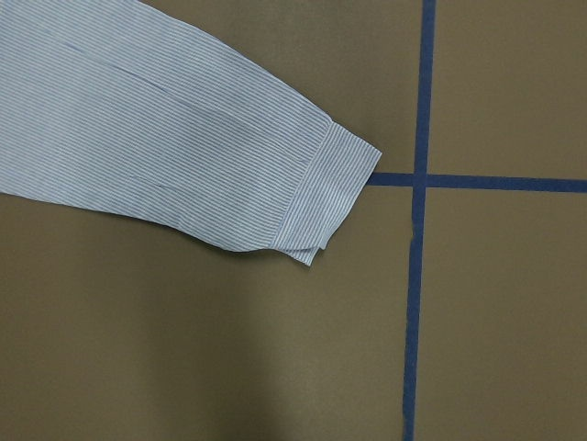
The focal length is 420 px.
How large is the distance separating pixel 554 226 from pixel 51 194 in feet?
1.26

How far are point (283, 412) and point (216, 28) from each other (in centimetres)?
29.7

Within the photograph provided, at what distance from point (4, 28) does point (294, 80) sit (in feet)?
0.72

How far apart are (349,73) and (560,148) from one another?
171 mm

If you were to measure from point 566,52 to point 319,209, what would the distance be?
0.22 m

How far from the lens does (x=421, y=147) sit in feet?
1.06

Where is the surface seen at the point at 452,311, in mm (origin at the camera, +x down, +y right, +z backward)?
(72, 122, -328)

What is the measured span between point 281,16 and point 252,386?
0.924 ft

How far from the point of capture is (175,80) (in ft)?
1.04

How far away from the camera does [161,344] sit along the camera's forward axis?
0.33m

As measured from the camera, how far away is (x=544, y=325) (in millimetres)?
330

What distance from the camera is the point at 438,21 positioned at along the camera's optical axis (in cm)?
31.9

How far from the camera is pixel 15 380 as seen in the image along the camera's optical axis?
12.81 inches

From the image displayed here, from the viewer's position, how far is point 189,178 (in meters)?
0.32

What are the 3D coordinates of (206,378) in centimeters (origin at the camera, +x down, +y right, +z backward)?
(12.4, -6.8, -32.8)

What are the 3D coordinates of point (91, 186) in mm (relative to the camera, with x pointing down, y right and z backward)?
(-25, -153, -318)

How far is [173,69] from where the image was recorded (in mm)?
317

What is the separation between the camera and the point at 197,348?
0.33 metres
